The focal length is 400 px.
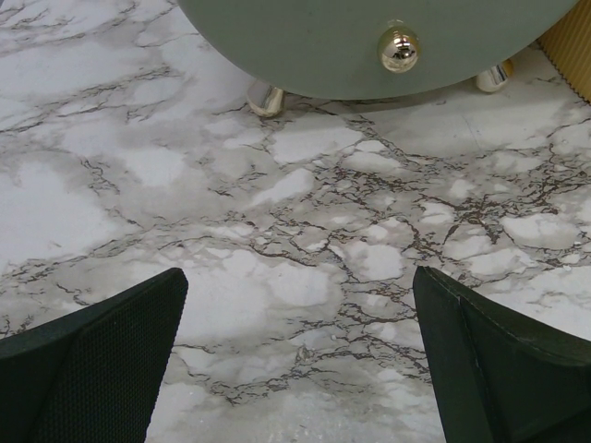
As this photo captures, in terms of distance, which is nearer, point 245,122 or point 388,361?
point 388,361

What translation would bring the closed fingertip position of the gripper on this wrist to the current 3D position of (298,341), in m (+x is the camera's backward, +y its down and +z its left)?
(-0.044, 0.038, -0.001)

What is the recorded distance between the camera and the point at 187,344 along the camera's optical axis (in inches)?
7.74

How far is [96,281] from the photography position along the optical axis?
220mm

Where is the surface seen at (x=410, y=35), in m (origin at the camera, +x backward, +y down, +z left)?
(-0.206, -0.097, -0.060)

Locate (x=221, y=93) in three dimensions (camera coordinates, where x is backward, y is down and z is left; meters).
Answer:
(-0.291, -0.092, 0.053)

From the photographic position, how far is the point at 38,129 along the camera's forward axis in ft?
0.940

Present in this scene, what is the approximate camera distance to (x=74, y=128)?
0.933 ft

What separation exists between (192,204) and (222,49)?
88mm

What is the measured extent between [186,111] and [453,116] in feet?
0.599

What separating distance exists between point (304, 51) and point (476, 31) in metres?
0.095

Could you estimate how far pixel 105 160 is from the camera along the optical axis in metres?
0.266

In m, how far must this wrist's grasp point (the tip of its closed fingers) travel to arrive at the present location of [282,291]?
0.060

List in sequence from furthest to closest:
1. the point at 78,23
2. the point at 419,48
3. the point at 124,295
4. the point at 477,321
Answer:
the point at 78,23
the point at 419,48
the point at 124,295
the point at 477,321

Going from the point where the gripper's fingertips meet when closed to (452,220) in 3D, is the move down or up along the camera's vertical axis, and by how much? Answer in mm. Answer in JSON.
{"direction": "up", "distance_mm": 21}

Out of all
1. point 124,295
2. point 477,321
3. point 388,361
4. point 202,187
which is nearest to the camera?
point 477,321

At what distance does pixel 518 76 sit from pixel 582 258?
0.145m

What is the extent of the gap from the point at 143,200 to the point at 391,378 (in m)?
0.173

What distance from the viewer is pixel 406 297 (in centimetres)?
19.9

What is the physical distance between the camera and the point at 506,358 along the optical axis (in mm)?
78

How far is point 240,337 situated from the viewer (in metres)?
0.196

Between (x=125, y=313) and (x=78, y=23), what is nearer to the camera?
(x=125, y=313)

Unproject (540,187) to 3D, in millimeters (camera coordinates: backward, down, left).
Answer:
(-226, -20, -144)

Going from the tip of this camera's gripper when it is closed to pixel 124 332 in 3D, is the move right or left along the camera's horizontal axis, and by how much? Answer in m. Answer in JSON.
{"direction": "left", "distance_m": 0.045}

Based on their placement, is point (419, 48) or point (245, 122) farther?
point (245, 122)

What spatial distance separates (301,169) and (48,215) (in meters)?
0.154

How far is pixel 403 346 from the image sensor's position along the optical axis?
0.612 ft
